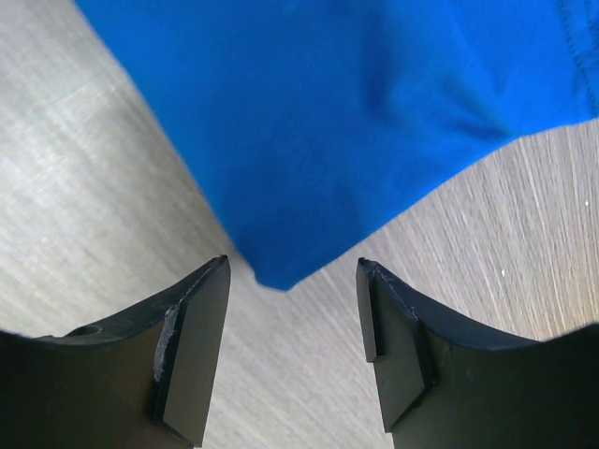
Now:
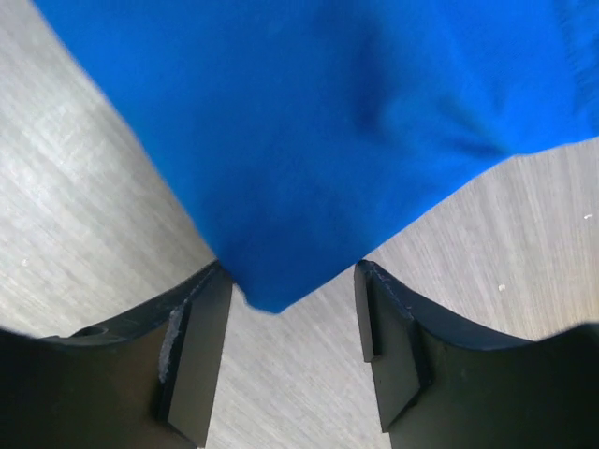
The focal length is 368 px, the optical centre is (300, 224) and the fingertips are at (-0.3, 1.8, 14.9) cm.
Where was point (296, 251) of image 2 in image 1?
[305, 231]
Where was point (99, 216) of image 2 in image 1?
[117, 195]
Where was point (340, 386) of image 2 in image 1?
[346, 369]
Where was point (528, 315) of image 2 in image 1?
[530, 301]
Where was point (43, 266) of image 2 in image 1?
[62, 243]
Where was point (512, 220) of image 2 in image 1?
[514, 205]
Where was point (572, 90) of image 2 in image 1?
[573, 76]
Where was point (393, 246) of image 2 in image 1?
[398, 227]
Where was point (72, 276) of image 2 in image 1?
[90, 254]
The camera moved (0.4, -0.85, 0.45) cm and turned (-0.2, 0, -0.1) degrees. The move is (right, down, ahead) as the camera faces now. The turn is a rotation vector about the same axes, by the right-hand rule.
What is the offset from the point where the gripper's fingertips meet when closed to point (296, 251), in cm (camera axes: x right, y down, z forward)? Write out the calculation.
In image 1: (305, 231)
Lens distortion: small
With the camera's turn undone = (305, 231) rotated by (0.2, 0, 0.1) degrees = (305, 230)
Parallax in y = 230 - 251 = -21 px
Pixels from centre = 230 - 224 = 6 px
Depth = (focal length × move down - pixels from centre × move ahead) / parallax = (368 × (-0.85) - 6 × 0.45) / (-21) = (-312.8 - 2.7) / (-21) = -315.5 / (-21) = 15.0 cm
Right of the camera = (x - centre x) × depth / focal length = (296 - 300) × 15.0 / 368 = -0.2 cm
Down from the camera = (y - centre y) × depth / focal length = (251 - 224) × 15.0 / 368 = 1.1 cm
Offset = (right, down, depth) - fingertips = (-0.2, 1.1, 15.0) - (-0.3, 1.8, 14.9) = (0.1, -0.7, 0.1) cm
Between the fingers? maybe
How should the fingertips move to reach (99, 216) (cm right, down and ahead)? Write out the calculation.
In image 1: (117, 195)
Lens distortion: small
With the camera's turn undone = (117, 195) rotated by (0.2, 0, 0.1) degrees = (117, 193)
Parallax in y = 193 - 216 = -23 px
Pixels from centre = 193 - 224 = -31 px
Depth = (focal length × move down - pixels from centre × move ahead) / parallax = (368 × (-0.85) - (-31) × 0.45) / (-23) = (-312.8 - (-13.95)) / (-23) = -298.85 / (-23) = 13.0 cm
Right of the camera = (x - centre x) × depth / focal length = (99 - 300) × 13.0 / 368 = -7.1 cm
Down from the camera = (y - centre y) × depth / focal length = (216 - 224) × 13.0 / 368 = -0.3 cm
Offset = (right, down, depth) - fingertips = (-7.1, -0.3, 13.0) - (-0.3, 1.8, 14.9) = (-6.8, -2.1, -1.9) cm
Between the fingers? no
